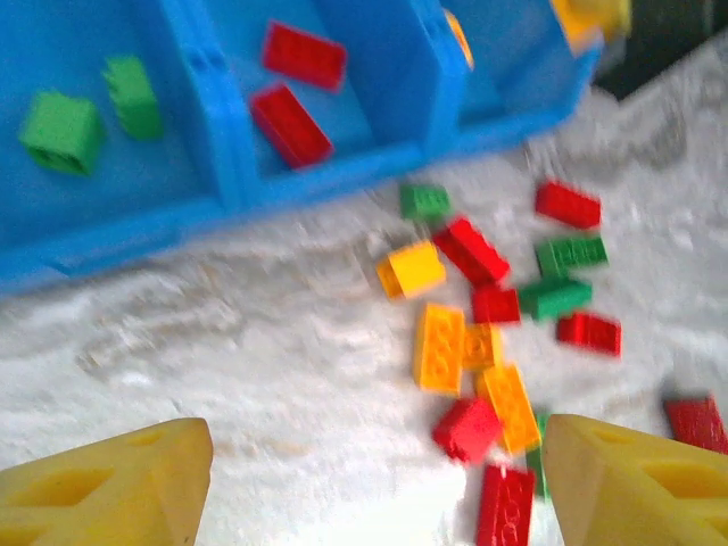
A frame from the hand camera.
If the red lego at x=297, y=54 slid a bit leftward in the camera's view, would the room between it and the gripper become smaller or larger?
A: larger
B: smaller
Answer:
A: larger
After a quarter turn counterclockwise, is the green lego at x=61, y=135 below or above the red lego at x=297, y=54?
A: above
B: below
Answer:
B: below
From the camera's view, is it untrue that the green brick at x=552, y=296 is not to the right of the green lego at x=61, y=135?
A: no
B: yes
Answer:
B: yes
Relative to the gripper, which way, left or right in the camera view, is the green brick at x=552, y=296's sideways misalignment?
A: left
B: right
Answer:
B: right
